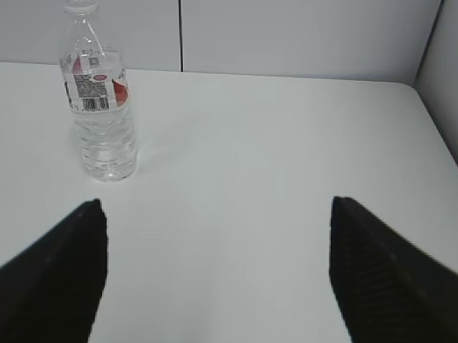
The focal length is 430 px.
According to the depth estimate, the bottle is 431 millimetres from the camera.
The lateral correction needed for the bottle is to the left.
